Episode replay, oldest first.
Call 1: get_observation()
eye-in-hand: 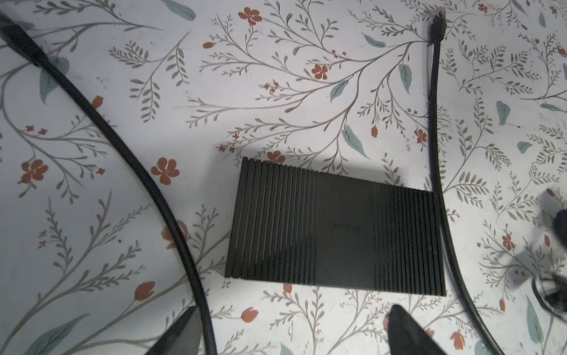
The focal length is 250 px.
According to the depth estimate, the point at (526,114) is 26.6 cm from the camera.
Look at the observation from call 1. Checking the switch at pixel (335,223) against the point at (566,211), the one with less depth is the switch at pixel (335,223).
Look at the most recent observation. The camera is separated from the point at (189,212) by 16.6 cm.
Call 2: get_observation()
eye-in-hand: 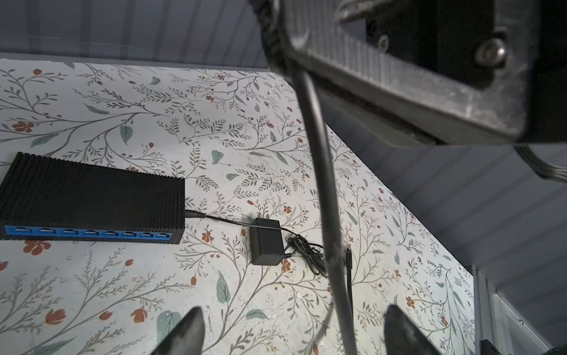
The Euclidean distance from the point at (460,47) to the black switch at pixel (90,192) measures 29.0 cm.
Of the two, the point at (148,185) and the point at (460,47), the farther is the point at (148,185).
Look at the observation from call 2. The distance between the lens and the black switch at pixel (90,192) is 24.1 cm.
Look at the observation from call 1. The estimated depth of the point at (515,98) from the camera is 27.0 cm.
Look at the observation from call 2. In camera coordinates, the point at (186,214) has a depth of 30.4 cm.
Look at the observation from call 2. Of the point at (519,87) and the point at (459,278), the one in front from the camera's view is the point at (519,87).
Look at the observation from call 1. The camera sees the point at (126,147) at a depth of 16.2 cm.
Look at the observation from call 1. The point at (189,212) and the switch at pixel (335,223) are 9.4 cm apart.
